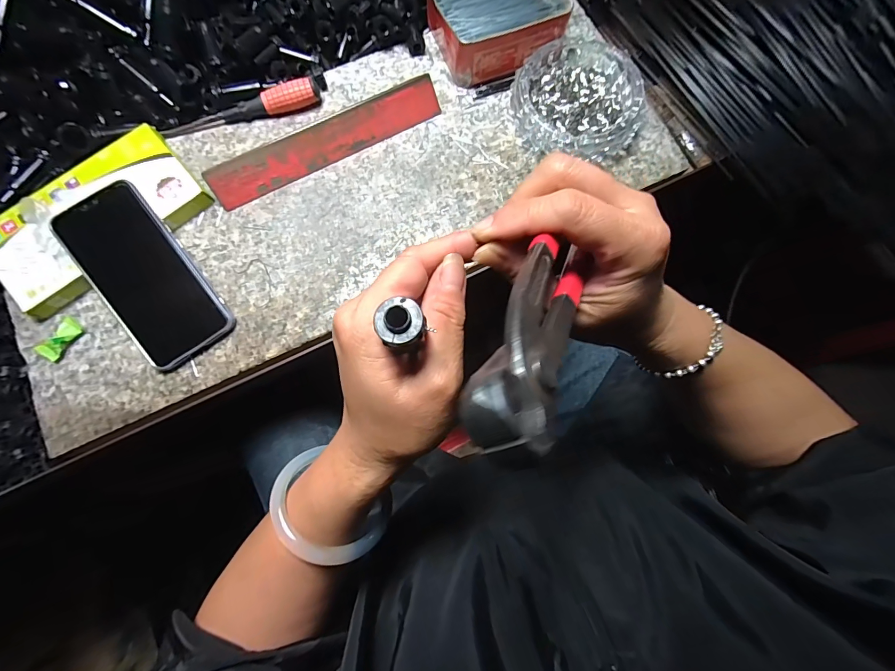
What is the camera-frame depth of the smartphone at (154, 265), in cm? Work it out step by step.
Opposite edges: (84, 198), (201, 352)
Actual size across the line of sight ~ 16.4 cm
Size in the image = sqrt((201 - 84)**2 + (352 - 198)**2) = 193 px
Focal length ~ 380 px
Distance = focal length * actual size / size in the image = 380 * 16.4 / 193 = 32.3 cm
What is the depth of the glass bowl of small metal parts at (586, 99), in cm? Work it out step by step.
Opposite edges: (510, 99), (645, 99)
Actual size across the line of sight ~ 13.5 cm
Size in the image = 645 - 510 = 135 px
Distance = focal length * actual size / size in the image = 380 * 13.5 / 135 = 38.0 cm
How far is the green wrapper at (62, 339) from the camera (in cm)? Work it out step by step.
Opposite edges: (78, 320), (43, 358)
Actual size across the line of sight ~ 4.4 cm
Size in the image = sqrt((78 - 43)**2 + (358 - 320)**2) = 52 px
Distance = focal length * actual size / size in the image = 380 * 4.4 / 52 = 32.2 cm
